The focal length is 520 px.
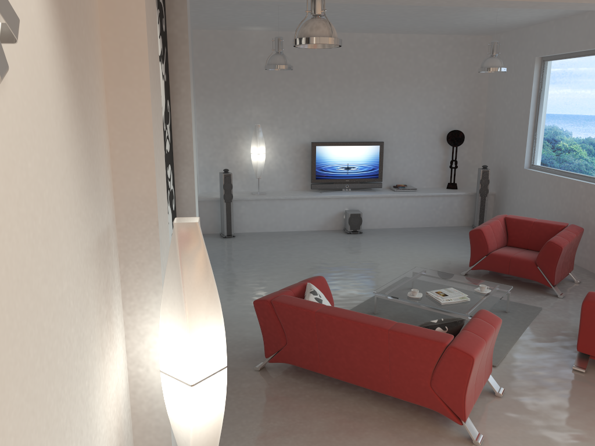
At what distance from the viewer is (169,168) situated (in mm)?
4839

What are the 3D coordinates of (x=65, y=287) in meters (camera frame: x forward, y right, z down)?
(1.71, -0.77, 0.21)

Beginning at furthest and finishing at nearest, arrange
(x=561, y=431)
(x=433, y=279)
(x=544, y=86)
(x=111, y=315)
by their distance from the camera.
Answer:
(x=544, y=86) → (x=433, y=279) → (x=561, y=431) → (x=111, y=315)

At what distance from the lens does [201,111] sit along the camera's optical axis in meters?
9.25

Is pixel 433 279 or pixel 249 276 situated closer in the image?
pixel 433 279

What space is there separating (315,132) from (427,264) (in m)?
3.50

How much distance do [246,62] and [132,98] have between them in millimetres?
7172

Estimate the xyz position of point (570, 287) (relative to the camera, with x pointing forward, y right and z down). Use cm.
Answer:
(654, 347, 82)

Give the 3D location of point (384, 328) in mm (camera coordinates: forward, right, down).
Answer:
(3634, 613, 748)

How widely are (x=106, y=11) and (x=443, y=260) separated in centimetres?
635

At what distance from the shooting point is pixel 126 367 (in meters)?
2.64

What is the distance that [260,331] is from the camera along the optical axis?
5277 mm

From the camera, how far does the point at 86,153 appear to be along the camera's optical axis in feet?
6.57

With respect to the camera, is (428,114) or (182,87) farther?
(428,114)

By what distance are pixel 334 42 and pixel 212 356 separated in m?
2.52

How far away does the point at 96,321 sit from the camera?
2081 mm

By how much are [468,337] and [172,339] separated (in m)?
2.14

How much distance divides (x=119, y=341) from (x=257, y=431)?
1598 mm

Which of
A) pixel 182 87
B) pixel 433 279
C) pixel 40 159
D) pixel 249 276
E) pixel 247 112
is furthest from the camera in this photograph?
pixel 247 112

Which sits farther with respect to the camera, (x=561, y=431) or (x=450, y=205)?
(x=450, y=205)

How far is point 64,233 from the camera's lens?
1.70m

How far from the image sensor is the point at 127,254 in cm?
252

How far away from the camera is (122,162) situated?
7.93 ft
